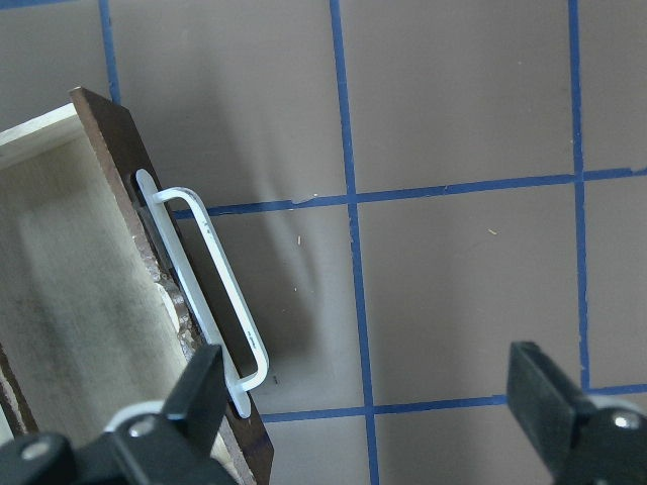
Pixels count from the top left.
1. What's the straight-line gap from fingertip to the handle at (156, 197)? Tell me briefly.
The straight-line distance between the gripper tips and the handle at (156, 197) is 245mm.
